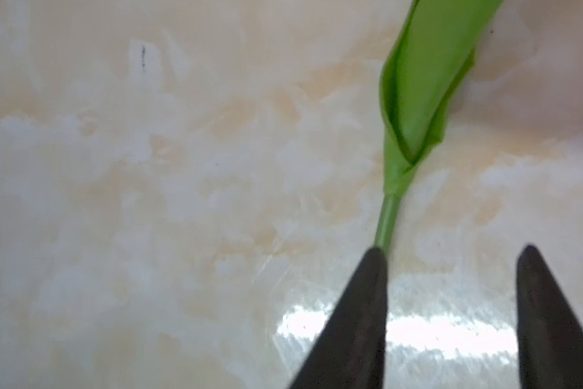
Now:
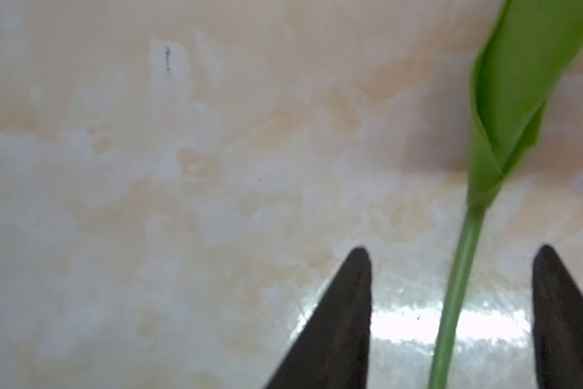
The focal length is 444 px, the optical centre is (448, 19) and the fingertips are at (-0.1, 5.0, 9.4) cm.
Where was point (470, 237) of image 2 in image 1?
[387, 222]
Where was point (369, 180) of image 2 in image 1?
[308, 168]
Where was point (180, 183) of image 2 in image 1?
[151, 165]
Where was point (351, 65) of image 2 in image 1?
[293, 67]
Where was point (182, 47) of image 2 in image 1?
[156, 47]
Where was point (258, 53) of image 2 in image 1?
[217, 53]
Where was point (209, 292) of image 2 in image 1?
[172, 262]
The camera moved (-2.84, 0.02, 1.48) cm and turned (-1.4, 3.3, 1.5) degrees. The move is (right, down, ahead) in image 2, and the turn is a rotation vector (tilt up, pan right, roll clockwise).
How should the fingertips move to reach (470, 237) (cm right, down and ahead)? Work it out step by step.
In image 1: (387, 222)
Lens distortion: small
Corrected for the turn = (387, 222) rotated by (1.4, -3.3, -1.5) degrees = (367, 213)
Shift in x = 367 - 470 = -103 px
Pixels from centre = 367 - 448 = -81 px
Depth = (focal length * move right - pixels from centre * move ahead) / shift = (444 * (-2.84) - (-81) * 1.48) / (-103) = (-1260.96 - (-119.88)) / (-103) = -1141.08 / (-103) = 11.1 cm
Right of the camera: about 0.6 cm
Down from the camera: about 5.1 cm
From the fingertips = (right, down, depth) - fingertips = (0.6, 5.1, 11.1) - (-0.1, 5.0, 9.4) = (0.7, 0.1, 1.7) cm
If I closed now, would that point be between the fingertips? maybe
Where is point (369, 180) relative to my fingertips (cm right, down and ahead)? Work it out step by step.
In image 1: (308, 168)
Lens distortion: small
Corrected for the turn = (308, 168) rotated by (1.4, -3.3, -1.5) degrees = (284, 163)
Shift in x = 284 - 369 = -85 px
Pixels from centre = 284 - 448 = -164 px
Depth = (focal length * move right - pixels from centre * move ahead) / shift = (444 * (-2.84) - (-164) * 1.48) / (-85) = (-1260.96 - (-242.72)) / (-85) = -1018.24 / (-85) = 12.0 cm
Right of the camera: about -2.1 cm
Down from the camera: about 4.1 cm
From the fingertips = (right, down, depth) - fingertips = (-2.1, 4.1, 12.0) - (-0.1, 5.0, 9.4) = (-2.0, -0.9, 2.6) cm
If I closed now, would that point be between the fingertips? no
